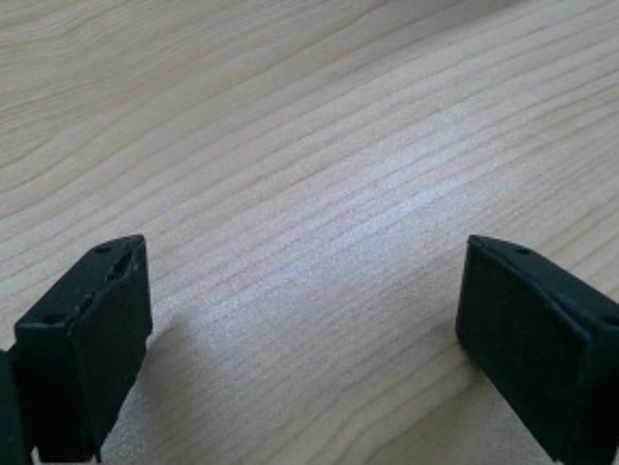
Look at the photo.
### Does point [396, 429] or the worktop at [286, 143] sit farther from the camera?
worktop at [286, 143]

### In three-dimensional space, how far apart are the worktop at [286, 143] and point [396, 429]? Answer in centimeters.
8.0

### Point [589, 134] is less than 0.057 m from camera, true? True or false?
false

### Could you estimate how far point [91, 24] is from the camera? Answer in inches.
6.4

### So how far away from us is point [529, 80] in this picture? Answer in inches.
5.9

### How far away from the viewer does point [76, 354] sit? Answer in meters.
0.060

